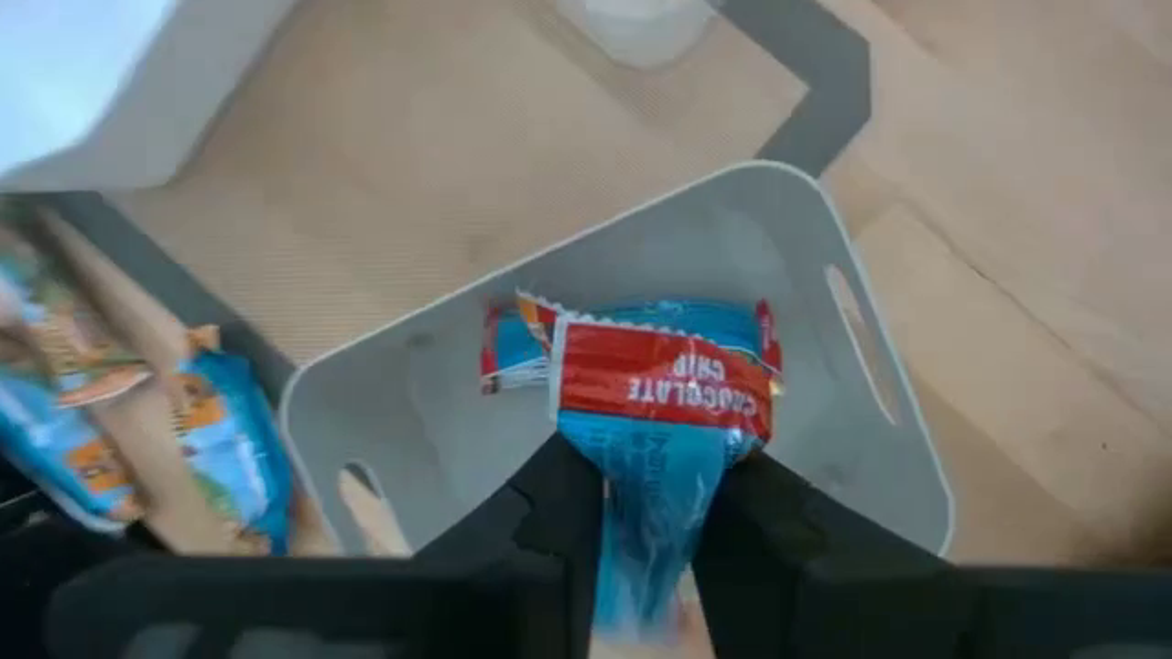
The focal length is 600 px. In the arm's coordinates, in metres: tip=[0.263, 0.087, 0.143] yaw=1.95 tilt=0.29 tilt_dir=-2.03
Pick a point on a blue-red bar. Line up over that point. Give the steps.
Blue-red bar: pixel (654, 425)
Going straight down, the gripper lands at: (642, 430)
Gap right in the picture ≈ 0.005 m
Gap up in the picture ≈ 0.012 m
Picture right, in the arm's axes = (cos(yaw), sin(yaw)) = (cos(1.95), sin(1.95)) = (-0.370, 0.929)
Picture up, in the arm's axes = (-sin(yaw), cos(yaw)) = (-0.929, -0.370)
Move = gap right * picture right + gap up * picture up = 0.005 * (-0.370, 0.929) + 0.012 * (-0.929, -0.370) = (-0.013, 0.000) m
Target = tip + move = (0.263, 0.087) + (-0.013, 0.000) = (0.250, 0.087) m
Length of the move = sqrt((-0.013)^2 + 0.000^2) = 0.013 m
Lined up before moving (within 0.02 m)? 0.013 < 0.02, so yes
